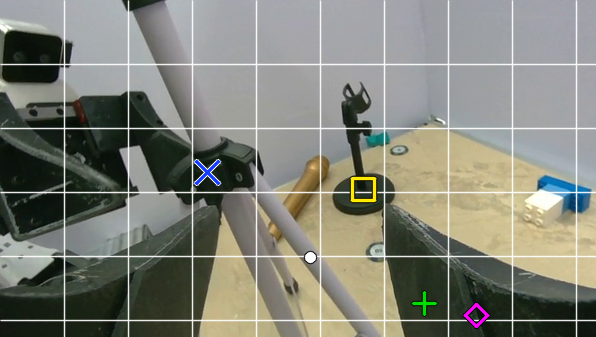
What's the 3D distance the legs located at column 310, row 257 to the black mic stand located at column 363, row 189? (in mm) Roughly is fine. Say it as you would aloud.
four hundred twenty-eight millimetres

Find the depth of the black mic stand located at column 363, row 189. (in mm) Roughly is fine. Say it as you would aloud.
six hundred sixty-one millimetres

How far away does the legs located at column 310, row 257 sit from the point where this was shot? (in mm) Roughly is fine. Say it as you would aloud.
two hundred forty-nine millimetres

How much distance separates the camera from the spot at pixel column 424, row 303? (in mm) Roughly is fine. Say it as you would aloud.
ninety-seven millimetres

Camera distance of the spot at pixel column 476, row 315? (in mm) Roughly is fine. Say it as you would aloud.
sixty-nine millimetres

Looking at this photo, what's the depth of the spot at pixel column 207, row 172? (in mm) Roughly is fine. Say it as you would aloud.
two hundred thirty millimetres

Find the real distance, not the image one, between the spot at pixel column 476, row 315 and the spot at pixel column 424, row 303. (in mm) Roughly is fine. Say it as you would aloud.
twenty-nine millimetres

